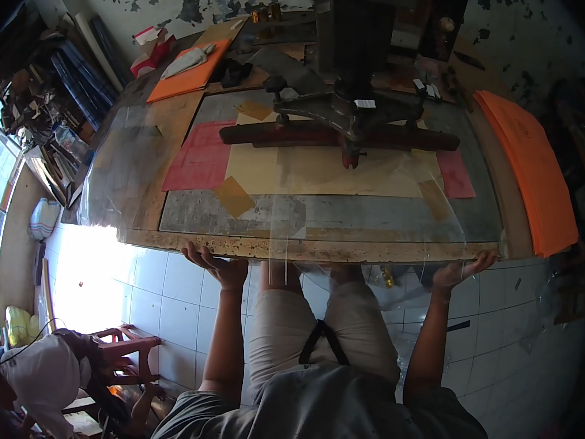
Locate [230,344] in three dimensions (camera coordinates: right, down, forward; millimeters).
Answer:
(-137, 277, 432)

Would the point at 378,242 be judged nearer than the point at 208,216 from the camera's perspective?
Yes

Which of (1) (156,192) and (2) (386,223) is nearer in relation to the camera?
(2) (386,223)

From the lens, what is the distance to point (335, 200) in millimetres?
394

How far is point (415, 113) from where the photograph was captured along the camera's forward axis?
1.027 feet

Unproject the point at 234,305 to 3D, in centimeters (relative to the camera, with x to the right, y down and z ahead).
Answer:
(-13.0, 19.5, 47.2)

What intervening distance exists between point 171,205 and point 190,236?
0.294 feet

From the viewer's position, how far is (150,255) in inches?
53.43

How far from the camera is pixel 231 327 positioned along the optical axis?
1.478 feet

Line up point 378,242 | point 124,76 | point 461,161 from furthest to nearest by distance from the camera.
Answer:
point 124,76 > point 461,161 > point 378,242

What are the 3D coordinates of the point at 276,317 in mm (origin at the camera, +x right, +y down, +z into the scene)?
(-41, 254, 547)

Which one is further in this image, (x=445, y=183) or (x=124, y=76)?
(x=124, y=76)

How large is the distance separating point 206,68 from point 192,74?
0.050 m

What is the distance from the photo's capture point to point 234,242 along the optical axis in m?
0.387

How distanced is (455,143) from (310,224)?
355mm

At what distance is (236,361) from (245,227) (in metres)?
0.309

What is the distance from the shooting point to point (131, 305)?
1.205 m

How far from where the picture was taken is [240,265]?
0.473 meters

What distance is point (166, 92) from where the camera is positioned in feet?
1.823

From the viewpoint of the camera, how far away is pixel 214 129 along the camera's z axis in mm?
483

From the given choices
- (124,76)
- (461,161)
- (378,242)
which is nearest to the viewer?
(378,242)

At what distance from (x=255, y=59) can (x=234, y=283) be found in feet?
1.577

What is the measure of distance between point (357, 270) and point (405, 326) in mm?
671
